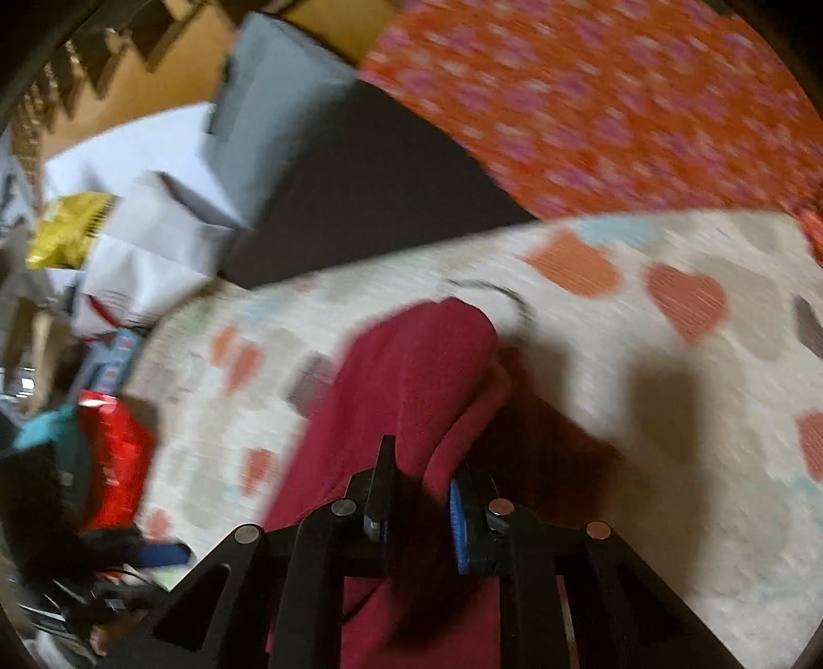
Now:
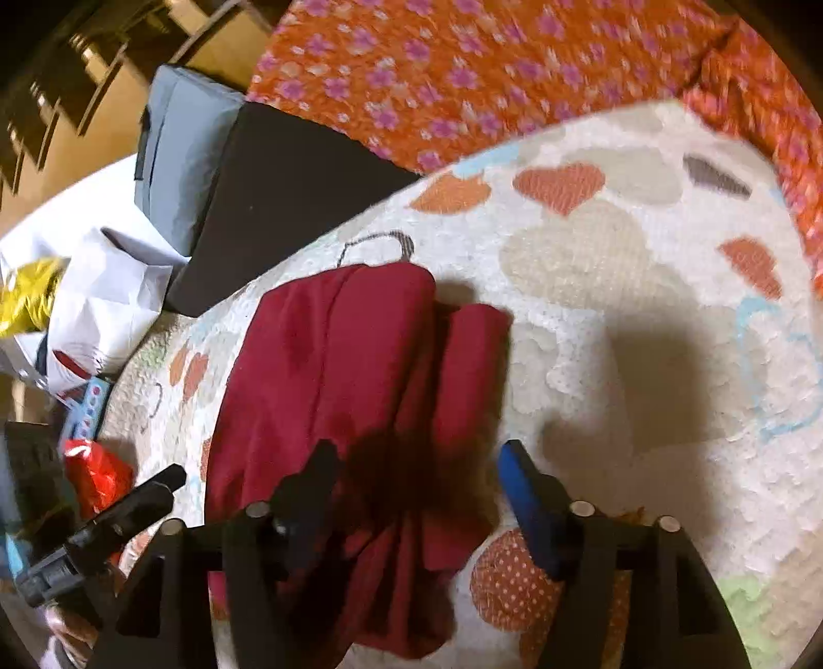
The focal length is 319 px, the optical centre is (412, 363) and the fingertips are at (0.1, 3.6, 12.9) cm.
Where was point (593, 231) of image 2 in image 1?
[708, 374]
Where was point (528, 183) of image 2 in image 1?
[658, 286]
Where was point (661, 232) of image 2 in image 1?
[759, 392]
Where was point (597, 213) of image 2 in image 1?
[716, 353]
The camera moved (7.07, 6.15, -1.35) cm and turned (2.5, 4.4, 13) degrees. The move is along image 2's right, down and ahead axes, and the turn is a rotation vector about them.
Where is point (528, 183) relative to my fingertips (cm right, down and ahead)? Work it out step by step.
Match in image 1: (658, 286)
Lens distortion: significant, but it mostly cancels in the depth
Corrected for the turn = (658, 286) rotated by (-2.5, -4.4, -13) degrees = (598, 257)
Shift in y = 257 − 183 = 74 px
Pixels from centre = 257 − 363 = -106 px
Depth = (focal length × move down − pixels from centre × move ahead) / shift = (319 × 6.15 − (-106) × (-1.35)) / 74 = (1961.85 − 143.1) / 74 = 1818.75 / 74 = 24.6 cm
Right of the camera ≈ 10.6 cm
Down from the camera ≈ -16.5 cm
Offset = (right, down, depth) − fingertips = (10.6, -16.5, 24.6) − (0.1, 3.6, 12.9) = (10.5, -20.1, 11.7) cm
Between the fingers? no
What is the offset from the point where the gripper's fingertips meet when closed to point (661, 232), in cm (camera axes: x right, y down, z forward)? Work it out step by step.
Match in image 1: (759, 392)
Lens distortion: too large to triangulate
Depth by eye ≈ 15.9 cm
Right of the camera ≈ 17.5 cm
Down from the camera ≈ -9.2 cm
Offset = (right, down, depth) − fingertips = (17.5, -9.2, 15.9) − (0.1, 3.6, 12.9) = (17.4, -12.8, 3.0) cm
Between the fingers? no
